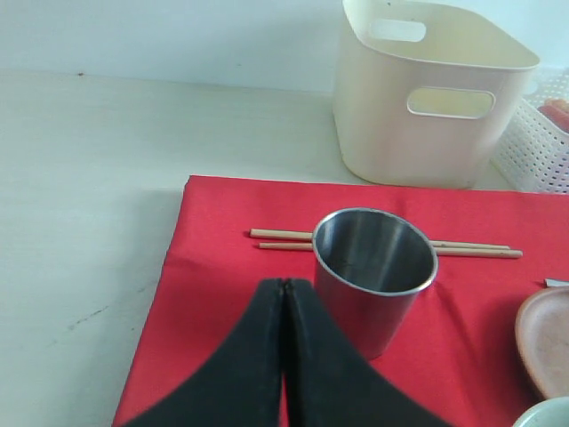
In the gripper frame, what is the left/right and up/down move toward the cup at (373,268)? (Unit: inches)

Move the gripper 2.5 in right and 3.5 in down.

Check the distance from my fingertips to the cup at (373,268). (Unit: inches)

About 8.1 in from the cup at (373,268).

